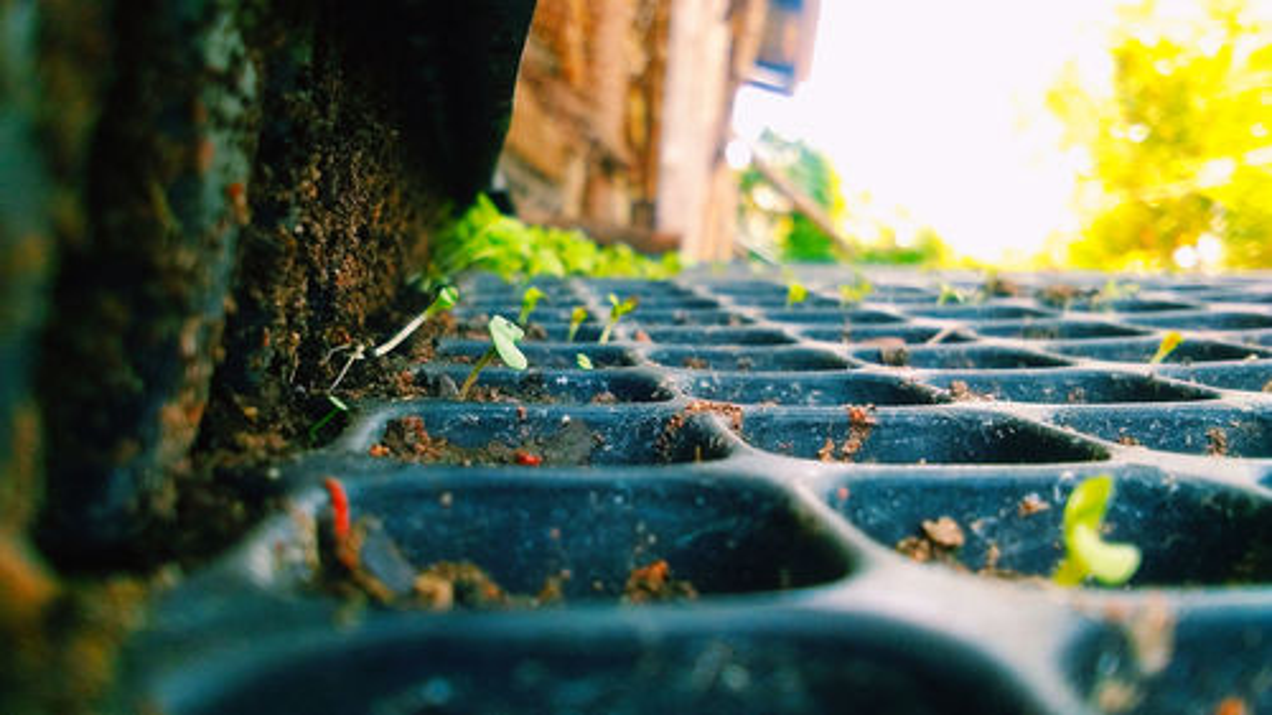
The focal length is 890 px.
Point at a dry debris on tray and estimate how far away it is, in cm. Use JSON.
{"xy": [657, 586], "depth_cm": 7.5}
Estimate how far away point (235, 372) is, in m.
0.082
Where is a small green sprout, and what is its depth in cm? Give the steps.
Pixel: (398, 337)
Edges: (326, 390), (459, 293)
Size in pixels = √((459 - 326)² + (390 - 293)²) = 165 px
Physical size ≈ 2.5 cm
Distance from the camera = focal length · physical size / size in pixels = 890 · 2.5 / 165 = 13.5 cm
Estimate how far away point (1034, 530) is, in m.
0.083
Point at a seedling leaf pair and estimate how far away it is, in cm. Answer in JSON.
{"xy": [1090, 538], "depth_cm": 6.9}
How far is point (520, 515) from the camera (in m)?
0.076
